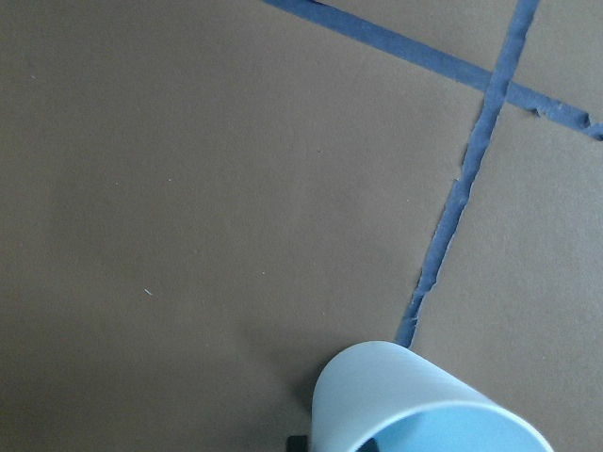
Distance of the spot at (443, 114) from the lens?
a: 14 centimeters
b: 20 centimeters
c: 10 centimeters
d: 29 centimeters
b
For this image, determine the depth of the spot at (594, 370).
a: 22 centimeters
b: 42 centimeters
a
In this picture, how far from the camera is the spot at (151, 295)?
a: 20 centimeters
b: 29 centimeters
a
Would the spot at (96, 125) be more than 30 centimeters from the camera in this shot?
a: Yes
b: No
b
how far is it the spot at (594, 370) to the spot at (579, 144)
a: 5 centimeters
b: 25 centimeters
c: 11 centimeters
d: 54 centimeters
c
The spot at (96, 125) is how far from the spot at (151, 295)?
a: 8 centimeters
b: 13 centimeters
a
Find the distance between the spot at (377, 39) and the camera.
a: 10 centimeters
b: 20 centimeters
b
If I'm looking through this camera, how far away is the spot at (579, 144)?
a: 11 centimeters
b: 21 centimeters
b
